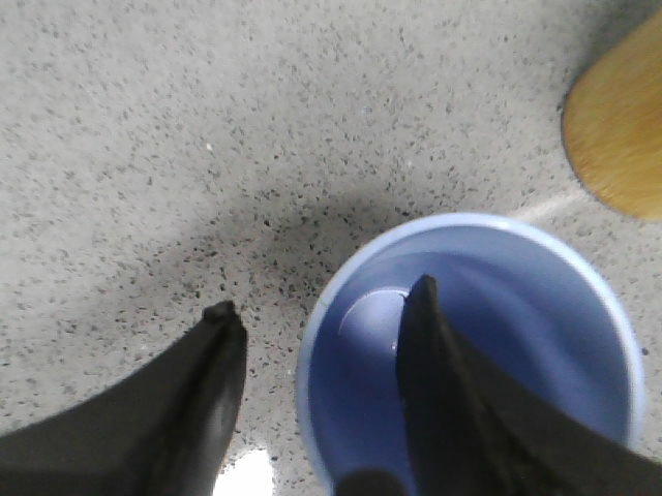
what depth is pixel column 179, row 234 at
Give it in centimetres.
About 21.9 cm.
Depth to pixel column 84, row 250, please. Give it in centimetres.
Maybe 21.6 cm.
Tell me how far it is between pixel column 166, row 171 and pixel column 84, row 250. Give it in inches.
About 1.9 in, straight-line.
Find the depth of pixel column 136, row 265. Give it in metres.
The camera is 0.216 m from pixel column 136, row 265.
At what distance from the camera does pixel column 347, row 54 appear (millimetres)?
Roughly 234 mm.
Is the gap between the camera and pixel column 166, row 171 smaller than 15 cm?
No.
